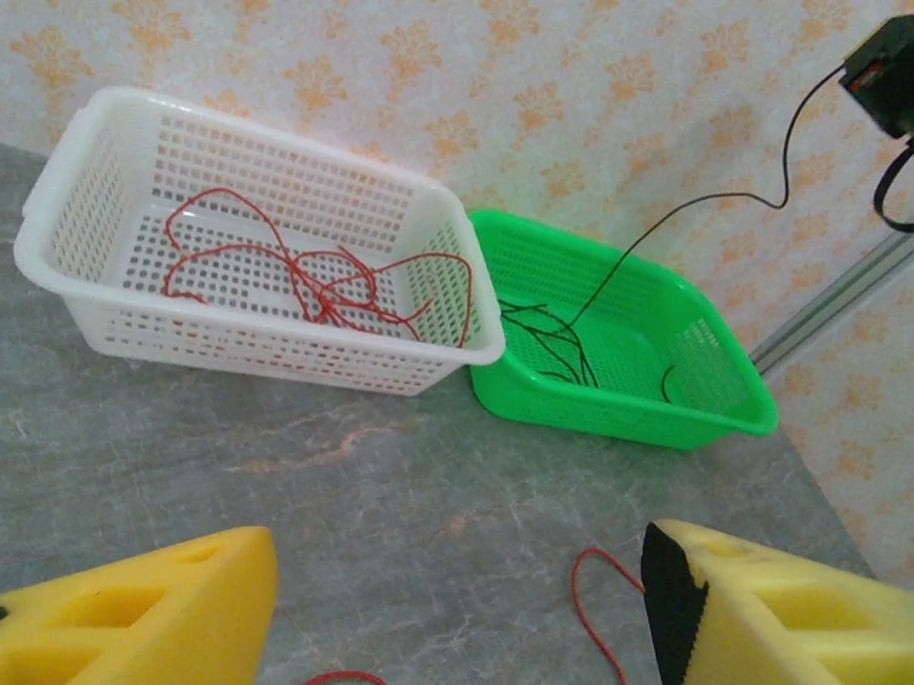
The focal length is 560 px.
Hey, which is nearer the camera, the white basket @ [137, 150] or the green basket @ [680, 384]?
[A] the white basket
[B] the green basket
[A]
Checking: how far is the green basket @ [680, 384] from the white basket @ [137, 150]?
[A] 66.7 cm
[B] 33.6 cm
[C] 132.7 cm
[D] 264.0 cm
[A]
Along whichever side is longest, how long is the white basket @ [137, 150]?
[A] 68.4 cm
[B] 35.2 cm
[B]
